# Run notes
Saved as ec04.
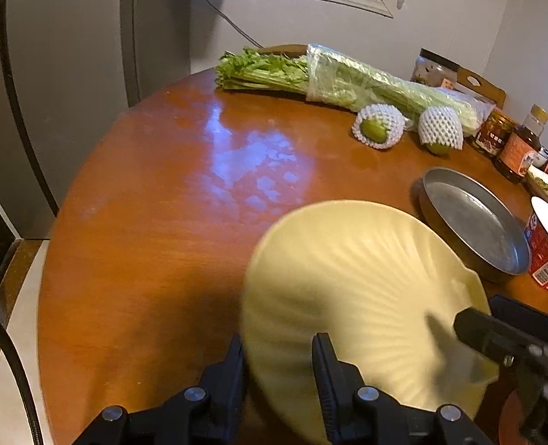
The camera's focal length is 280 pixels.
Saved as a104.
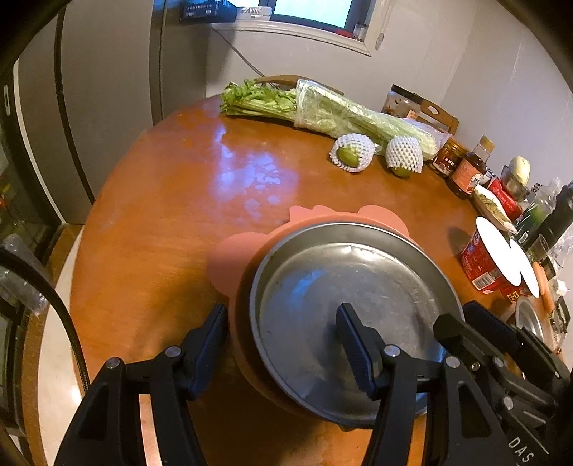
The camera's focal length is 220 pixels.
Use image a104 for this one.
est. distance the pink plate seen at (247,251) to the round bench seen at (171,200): 12 cm
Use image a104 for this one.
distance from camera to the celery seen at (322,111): 30 cm
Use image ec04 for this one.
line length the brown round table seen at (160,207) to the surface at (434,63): 58 cm
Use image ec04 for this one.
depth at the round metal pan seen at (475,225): 22 cm
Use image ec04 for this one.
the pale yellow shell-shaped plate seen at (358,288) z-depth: 15 cm
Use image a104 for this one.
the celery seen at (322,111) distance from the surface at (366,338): 34 cm
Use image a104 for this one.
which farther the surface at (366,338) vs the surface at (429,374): The surface at (366,338)
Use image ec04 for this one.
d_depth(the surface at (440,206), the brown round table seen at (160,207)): 4 cm
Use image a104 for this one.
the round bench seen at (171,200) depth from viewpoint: 19 cm
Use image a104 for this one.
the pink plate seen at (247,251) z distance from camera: 13 cm
